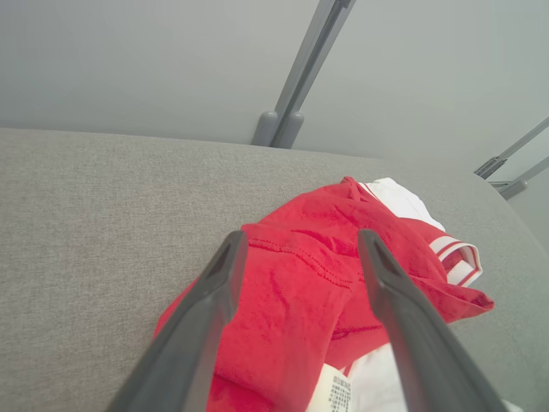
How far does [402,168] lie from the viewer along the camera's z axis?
0.463m

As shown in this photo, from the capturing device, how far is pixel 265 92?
1.936ft

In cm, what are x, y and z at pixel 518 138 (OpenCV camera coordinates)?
(96.4, -27.0, 99.9)

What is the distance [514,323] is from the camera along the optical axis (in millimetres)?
307

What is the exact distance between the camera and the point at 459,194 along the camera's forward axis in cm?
47.1

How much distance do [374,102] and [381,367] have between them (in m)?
0.655

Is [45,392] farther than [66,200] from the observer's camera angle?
No

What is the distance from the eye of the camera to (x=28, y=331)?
0.170 meters

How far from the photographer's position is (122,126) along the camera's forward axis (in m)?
0.570

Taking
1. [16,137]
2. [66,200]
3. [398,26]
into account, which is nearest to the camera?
[66,200]

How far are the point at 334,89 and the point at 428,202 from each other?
35.8 centimetres

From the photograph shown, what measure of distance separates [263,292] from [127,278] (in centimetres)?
10.3

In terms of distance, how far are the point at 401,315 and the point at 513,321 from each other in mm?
381

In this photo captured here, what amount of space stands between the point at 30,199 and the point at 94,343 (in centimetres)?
12.3

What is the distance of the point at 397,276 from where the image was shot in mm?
77

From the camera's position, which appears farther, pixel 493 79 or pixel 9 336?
pixel 493 79

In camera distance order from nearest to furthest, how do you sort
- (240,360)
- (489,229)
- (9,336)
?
(240,360) < (9,336) < (489,229)

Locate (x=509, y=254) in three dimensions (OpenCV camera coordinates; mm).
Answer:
(378, 78, 403)

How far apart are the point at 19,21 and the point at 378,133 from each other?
0.749 m

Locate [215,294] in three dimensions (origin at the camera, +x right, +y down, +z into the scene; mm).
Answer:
(-16, 24, 78)

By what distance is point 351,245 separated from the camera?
0.232 metres

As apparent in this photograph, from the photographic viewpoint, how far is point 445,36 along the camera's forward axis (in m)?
0.577
